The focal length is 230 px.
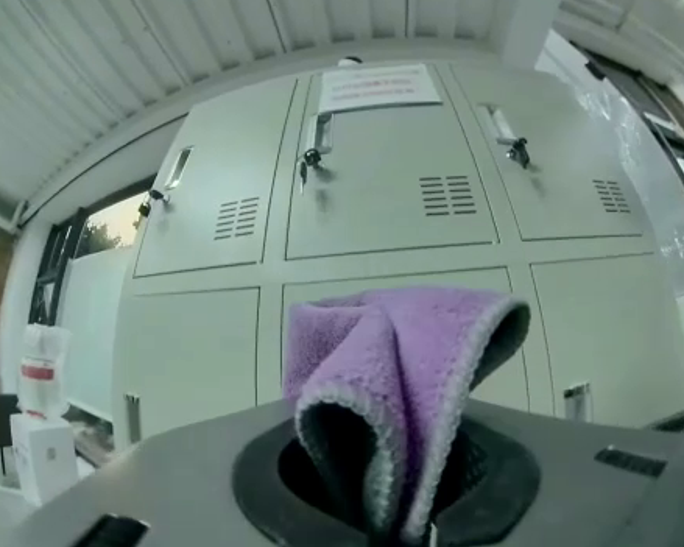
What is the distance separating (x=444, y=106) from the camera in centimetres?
32.4

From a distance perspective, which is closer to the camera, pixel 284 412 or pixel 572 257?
pixel 284 412

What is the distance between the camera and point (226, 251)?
307mm

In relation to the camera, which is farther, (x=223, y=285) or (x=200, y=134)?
(x=200, y=134)

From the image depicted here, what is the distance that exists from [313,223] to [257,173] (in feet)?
0.461

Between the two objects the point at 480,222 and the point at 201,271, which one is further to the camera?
the point at 201,271

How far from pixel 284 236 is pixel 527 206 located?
31.9cm

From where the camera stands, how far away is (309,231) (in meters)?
0.291

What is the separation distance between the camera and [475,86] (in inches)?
13.06

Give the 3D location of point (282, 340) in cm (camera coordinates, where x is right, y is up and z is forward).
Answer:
(-6.6, -7.3, 25.4)

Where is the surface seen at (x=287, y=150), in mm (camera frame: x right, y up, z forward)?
(-89, 193, 347)

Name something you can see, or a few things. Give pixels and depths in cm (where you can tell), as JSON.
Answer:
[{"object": "locker doors", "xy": [387, 190], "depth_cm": 28.8}, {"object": "cloth", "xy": [399, 376]}]

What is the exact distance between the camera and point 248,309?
274mm

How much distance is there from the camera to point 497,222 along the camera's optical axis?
0.246 m

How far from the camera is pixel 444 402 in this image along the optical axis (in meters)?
0.047

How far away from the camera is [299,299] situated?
0.265 m

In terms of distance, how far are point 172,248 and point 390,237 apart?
32.7cm

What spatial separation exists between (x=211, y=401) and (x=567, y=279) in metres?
0.452
